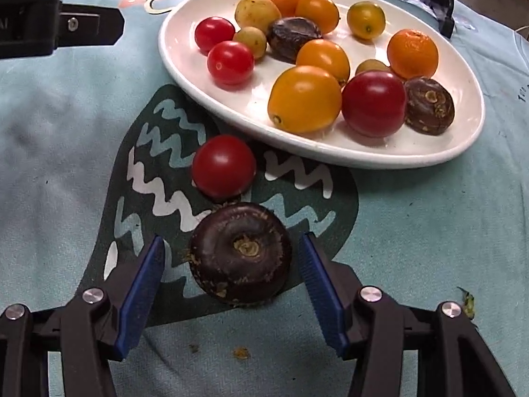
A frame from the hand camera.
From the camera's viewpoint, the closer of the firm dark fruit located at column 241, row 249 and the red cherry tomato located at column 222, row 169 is the firm dark fruit.
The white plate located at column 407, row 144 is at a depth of 0.15 m.
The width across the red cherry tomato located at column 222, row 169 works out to 0.03 m.
